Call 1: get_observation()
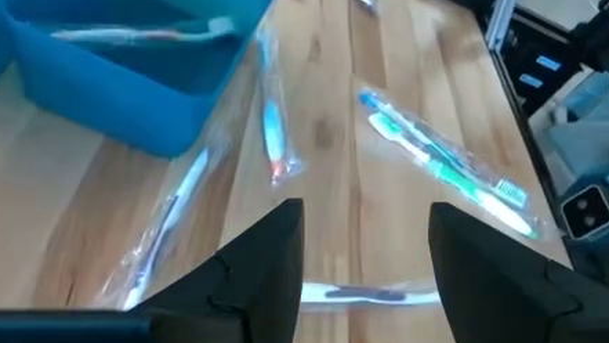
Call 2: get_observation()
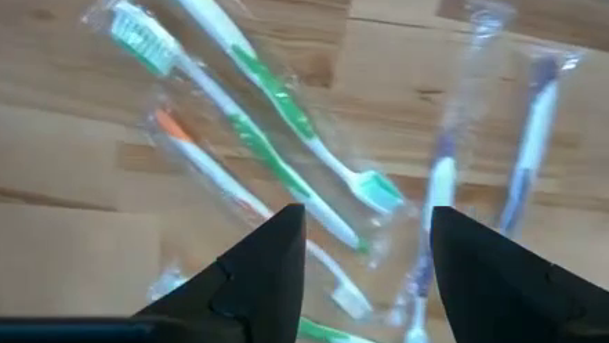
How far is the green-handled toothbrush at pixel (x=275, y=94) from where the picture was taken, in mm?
205 mm.
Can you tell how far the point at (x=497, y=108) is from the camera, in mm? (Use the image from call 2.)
223 mm.
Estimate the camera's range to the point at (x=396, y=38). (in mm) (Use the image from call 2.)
196 mm.
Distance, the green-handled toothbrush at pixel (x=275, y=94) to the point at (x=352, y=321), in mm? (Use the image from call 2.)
175 mm.
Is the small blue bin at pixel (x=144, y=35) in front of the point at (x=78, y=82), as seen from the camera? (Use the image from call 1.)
No.
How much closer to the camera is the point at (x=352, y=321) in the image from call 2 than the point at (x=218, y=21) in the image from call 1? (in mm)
83 mm.
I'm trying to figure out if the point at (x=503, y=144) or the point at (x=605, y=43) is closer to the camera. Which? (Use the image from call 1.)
The point at (x=503, y=144).
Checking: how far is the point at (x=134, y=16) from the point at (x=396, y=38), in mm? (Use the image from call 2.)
111 mm.
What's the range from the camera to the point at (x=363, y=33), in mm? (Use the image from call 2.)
193 mm.
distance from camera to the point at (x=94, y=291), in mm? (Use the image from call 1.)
232 mm.
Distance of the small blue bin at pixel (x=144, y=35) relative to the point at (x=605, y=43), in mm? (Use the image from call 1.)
738 mm.
